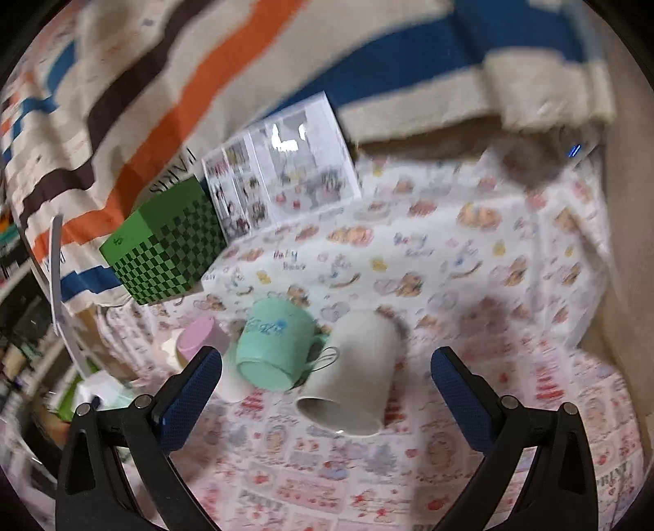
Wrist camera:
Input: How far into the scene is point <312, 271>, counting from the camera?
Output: 11 inches
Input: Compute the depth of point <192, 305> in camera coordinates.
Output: 14 inches
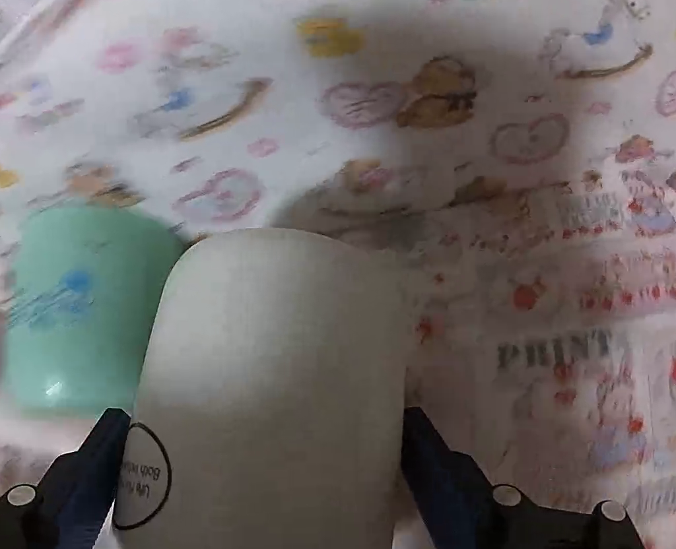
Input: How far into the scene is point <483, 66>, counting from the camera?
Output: 4 inches
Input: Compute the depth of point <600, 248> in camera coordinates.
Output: 6 inches
